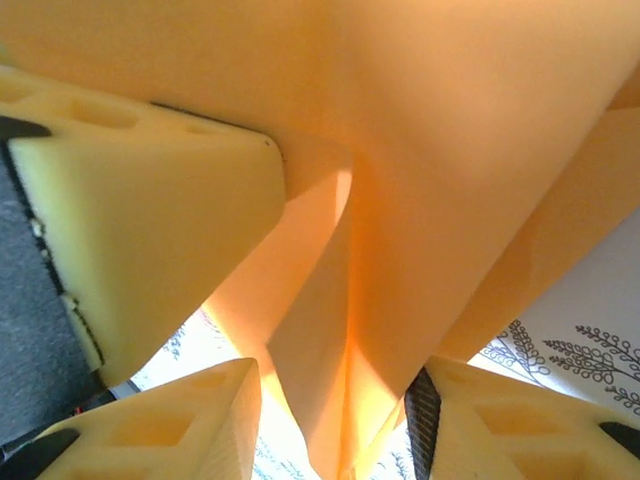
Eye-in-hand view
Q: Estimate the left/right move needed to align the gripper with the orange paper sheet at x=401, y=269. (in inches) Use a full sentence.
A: Relative to the jaws, the side-to-side position of the orange paper sheet at x=401, y=269 is 0.5 inches to the right.
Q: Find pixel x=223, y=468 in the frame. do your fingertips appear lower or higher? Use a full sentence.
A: In the frame, the fingertips appear higher than pixel x=223, y=468.
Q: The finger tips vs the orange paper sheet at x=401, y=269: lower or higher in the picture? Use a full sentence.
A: In the picture, the finger tips appear lower than the orange paper sheet at x=401, y=269.
